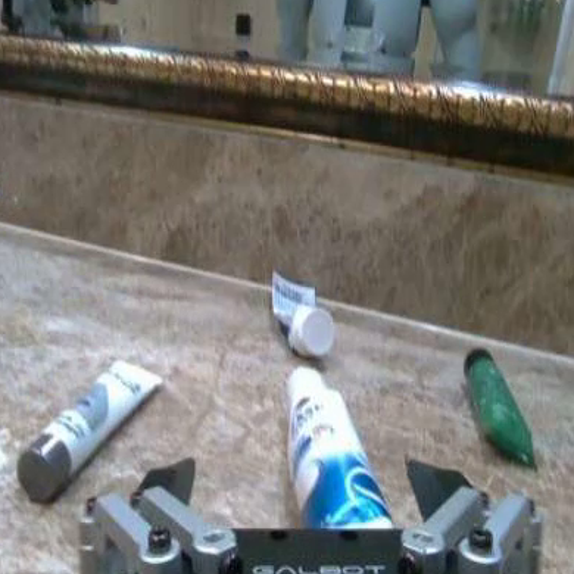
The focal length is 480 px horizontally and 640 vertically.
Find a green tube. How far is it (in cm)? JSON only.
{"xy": [498, 414], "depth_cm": 32.0}
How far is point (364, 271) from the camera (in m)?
0.506
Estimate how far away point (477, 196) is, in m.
0.461
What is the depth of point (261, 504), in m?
0.253
